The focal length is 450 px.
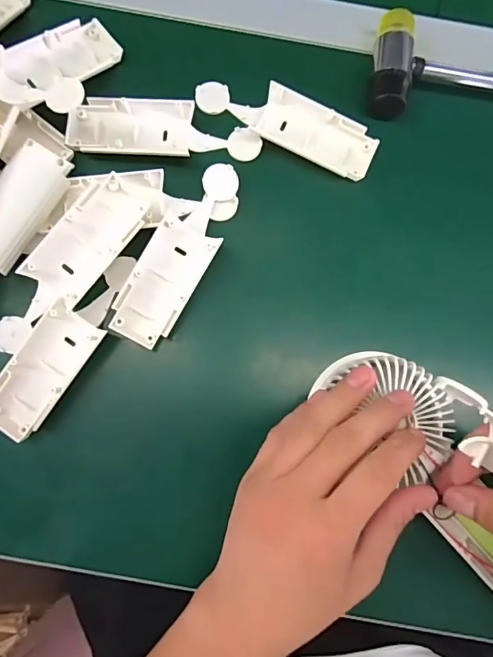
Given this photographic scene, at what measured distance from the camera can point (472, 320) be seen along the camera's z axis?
0.377 m

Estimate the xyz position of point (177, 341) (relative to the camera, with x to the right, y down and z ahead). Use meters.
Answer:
(-0.047, 0.009, 0.305)

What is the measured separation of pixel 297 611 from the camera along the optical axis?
22.9 cm

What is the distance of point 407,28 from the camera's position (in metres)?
0.318

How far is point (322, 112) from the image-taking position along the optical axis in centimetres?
31.5

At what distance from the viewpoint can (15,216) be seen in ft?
0.939

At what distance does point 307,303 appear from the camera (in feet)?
1.115

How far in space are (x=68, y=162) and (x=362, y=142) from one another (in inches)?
8.05

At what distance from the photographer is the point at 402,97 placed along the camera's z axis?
31.1 cm

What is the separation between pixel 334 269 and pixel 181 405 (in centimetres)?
15.6

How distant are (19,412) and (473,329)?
1.172 ft

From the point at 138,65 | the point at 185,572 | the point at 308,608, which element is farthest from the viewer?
the point at 138,65

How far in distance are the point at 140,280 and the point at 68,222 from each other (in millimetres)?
56

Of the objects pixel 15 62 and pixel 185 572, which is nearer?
pixel 185 572

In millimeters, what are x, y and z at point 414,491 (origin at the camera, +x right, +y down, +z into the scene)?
(96, 92, 253)

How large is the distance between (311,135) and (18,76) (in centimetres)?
20.8

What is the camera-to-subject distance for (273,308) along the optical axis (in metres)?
0.332

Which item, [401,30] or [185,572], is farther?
[401,30]

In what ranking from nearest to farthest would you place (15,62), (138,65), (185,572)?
(185,572) < (15,62) < (138,65)

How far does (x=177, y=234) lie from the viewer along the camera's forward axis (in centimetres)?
29.6

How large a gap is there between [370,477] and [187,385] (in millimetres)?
138

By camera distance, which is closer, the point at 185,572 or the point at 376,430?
the point at 376,430

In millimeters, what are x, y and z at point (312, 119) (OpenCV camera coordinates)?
(47, -149, 319)
